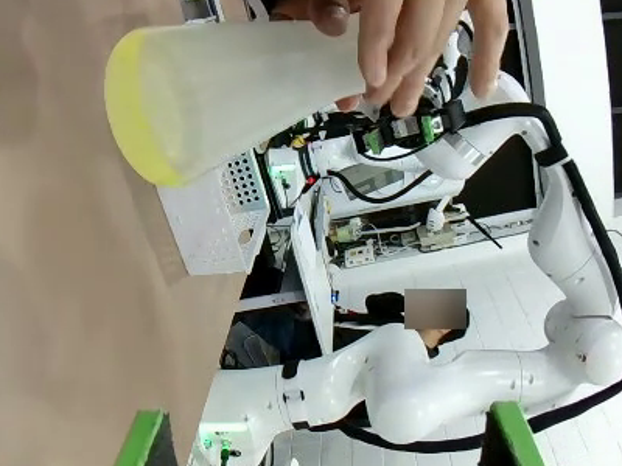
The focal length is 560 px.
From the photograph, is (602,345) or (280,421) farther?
(280,421)

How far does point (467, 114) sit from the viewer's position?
72.4 cm

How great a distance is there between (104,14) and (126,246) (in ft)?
0.833

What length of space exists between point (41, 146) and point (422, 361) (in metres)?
0.642

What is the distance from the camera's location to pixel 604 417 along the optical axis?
292.6 cm

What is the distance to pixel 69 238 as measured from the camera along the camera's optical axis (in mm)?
417

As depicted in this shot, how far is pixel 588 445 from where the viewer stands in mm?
2792

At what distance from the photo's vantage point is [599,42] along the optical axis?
391.8 centimetres

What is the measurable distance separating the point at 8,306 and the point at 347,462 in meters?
3.279

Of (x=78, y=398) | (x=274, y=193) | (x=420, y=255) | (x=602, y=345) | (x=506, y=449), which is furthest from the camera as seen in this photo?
(x=420, y=255)

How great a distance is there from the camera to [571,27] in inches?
153.07

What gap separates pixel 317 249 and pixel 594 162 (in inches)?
125.57

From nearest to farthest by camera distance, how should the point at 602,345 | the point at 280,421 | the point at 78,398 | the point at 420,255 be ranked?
1. the point at 78,398
2. the point at 602,345
3. the point at 280,421
4. the point at 420,255

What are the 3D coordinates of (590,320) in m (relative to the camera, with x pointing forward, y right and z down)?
(0.804, 0.439, 0.135)

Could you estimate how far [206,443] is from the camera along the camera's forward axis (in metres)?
0.855

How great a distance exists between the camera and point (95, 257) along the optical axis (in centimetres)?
45.1

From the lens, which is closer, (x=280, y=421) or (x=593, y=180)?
(x=280, y=421)

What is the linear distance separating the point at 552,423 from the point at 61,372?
72.7 cm

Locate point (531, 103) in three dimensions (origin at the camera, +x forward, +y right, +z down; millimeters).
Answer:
(723, 301, -182)

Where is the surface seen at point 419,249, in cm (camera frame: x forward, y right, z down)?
(519.7, 100.8, 14.9)

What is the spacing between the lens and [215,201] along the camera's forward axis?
606 millimetres

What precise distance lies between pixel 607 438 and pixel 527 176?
277.7 centimetres

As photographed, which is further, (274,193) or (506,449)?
(274,193)
